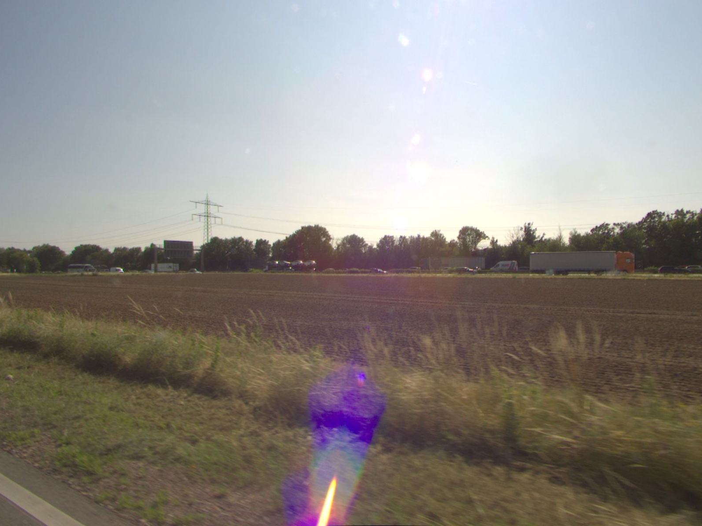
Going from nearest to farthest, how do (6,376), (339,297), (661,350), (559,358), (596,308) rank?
(6,376), (559,358), (661,350), (596,308), (339,297)

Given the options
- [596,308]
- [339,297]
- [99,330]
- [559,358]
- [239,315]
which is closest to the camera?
[99,330]

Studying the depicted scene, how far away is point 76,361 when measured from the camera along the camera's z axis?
8090 millimetres

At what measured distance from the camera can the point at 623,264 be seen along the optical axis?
6862 cm

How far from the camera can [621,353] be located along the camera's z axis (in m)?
10.9

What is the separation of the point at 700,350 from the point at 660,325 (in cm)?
590

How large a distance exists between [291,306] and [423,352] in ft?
43.5

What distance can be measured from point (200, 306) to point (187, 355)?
54.1 ft

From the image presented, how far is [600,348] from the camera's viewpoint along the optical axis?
11.7 metres

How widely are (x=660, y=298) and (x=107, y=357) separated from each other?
34.6 meters

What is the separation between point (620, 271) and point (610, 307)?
177 feet

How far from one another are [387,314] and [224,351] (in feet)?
41.2

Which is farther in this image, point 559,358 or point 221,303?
point 221,303

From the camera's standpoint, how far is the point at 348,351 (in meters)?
11.1

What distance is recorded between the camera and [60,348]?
28.2 ft

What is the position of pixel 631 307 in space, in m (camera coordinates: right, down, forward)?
(16.56, 2.49, 24.43)

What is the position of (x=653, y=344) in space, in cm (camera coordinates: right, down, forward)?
(882, 229, 1199)

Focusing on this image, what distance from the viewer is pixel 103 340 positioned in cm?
793

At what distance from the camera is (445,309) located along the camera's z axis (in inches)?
880

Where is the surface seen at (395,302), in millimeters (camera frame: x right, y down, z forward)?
(2784, 2389, 26759)

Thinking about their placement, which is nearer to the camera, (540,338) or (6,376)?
(6,376)

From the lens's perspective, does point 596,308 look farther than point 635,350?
Yes

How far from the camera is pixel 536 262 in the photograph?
76.5 m
